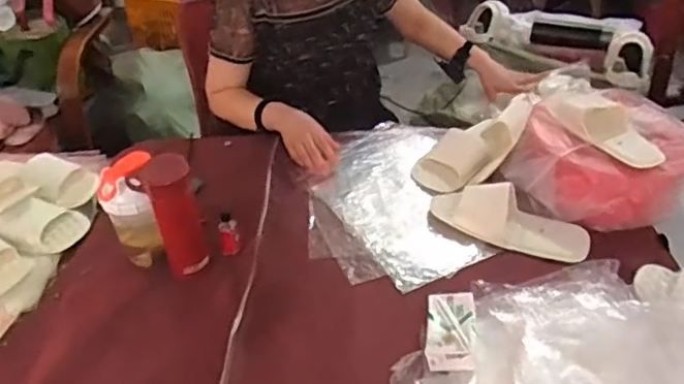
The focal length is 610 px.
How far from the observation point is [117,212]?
88.8cm

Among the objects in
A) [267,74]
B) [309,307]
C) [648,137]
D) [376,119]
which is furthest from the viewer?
[376,119]

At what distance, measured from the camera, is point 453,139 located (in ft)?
3.719

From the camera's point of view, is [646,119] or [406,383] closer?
[406,383]

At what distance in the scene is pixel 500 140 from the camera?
1.133 meters

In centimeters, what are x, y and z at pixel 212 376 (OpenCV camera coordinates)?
(-17.9, 25.4, 83.6)

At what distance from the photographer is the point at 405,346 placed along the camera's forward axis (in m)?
0.849

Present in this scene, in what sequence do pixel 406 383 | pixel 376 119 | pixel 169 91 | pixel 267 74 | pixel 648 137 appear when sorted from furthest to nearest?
pixel 169 91, pixel 376 119, pixel 267 74, pixel 648 137, pixel 406 383

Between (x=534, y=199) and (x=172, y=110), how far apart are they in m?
1.302

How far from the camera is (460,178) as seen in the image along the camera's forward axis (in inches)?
42.44

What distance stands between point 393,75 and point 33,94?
54.93 inches

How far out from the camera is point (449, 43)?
1381 millimetres

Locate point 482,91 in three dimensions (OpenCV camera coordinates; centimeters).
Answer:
(32.8, -23.6, 141.9)

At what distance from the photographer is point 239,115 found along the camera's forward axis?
1.237 metres

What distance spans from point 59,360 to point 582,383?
2.303 ft

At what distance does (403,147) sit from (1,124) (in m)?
1.119

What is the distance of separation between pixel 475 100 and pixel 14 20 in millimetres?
1235

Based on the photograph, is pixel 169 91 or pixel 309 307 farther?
pixel 169 91

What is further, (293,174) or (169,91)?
(169,91)

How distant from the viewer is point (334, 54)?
122.9cm

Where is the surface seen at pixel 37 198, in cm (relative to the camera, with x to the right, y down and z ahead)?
(-52.4, 1.2, 104.5)

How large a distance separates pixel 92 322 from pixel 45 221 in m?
0.228

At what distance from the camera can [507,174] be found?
3.433ft
